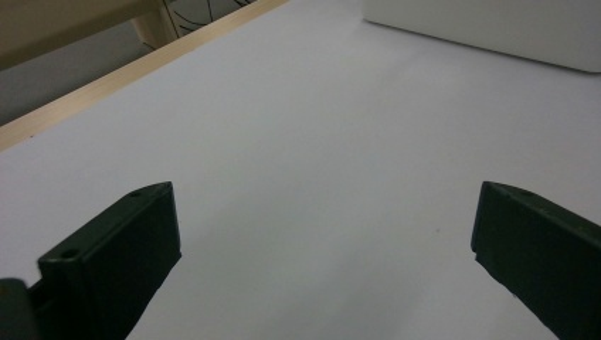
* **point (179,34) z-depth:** 1677mm.
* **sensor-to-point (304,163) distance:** 250mm.
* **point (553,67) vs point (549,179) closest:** Point (549,179).
